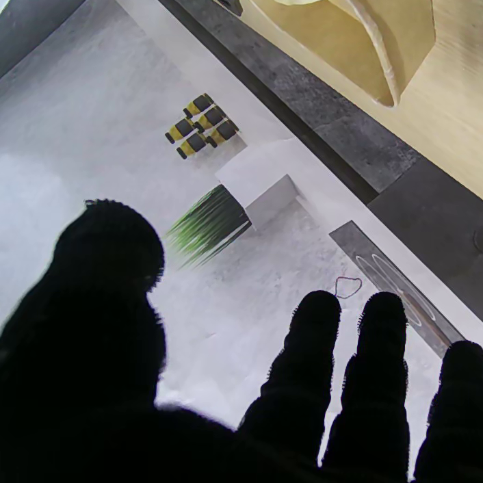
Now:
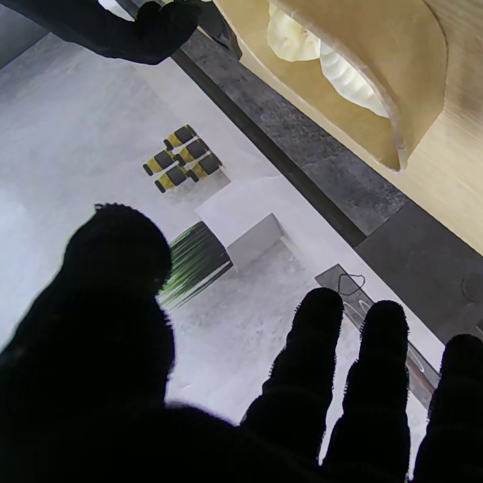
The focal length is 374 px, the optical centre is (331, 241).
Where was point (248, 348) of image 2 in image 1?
[266, 301]
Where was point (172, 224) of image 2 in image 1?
[192, 189]
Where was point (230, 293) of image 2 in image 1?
[249, 250]
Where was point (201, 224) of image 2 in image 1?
[221, 187]
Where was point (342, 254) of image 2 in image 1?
[355, 211]
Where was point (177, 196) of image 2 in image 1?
[197, 161]
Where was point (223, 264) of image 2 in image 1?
[242, 224]
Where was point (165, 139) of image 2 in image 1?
[185, 108]
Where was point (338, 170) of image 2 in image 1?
[350, 130]
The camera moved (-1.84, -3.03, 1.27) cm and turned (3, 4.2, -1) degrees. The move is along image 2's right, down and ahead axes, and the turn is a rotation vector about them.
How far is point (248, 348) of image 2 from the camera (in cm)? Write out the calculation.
Same point in image 1: (266, 301)
Lens distortion: small
Corrected for the turn = (266, 301) rotated by (-3, -4.2, 1) degrees = (235, 321)
Shift in y = 321 − 348 = -27 px
Pixels from centre = 321 − 241 = 80 px
Depth = (focal length × move down − pixels from centre × move ahead) / shift = (374 × (-3.03) − 80 × 1.27) / (-27) = (-1133.22 − 101.6) / (-27) = -1234.82 / (-27) = 45.7 cm
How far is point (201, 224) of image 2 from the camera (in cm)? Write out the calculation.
Same point in image 1: (221, 187)
Lens distortion: small
Corrected for the turn = (221, 187) rotated by (-3, -4.2, 1) degrees = (192, 204)
Shift in y = 204 − 224 = -20 px
Pixels from centre = 204 − 241 = -37 px
Depth = (focal length × move down − pixels from centre × move ahead) / shift = (374 × (-3.03) − (-37) × 1.27) / (-20) = (-1133.22 − (-46.99)) / (-20) = -1086.23 / (-20) = 54.3 cm
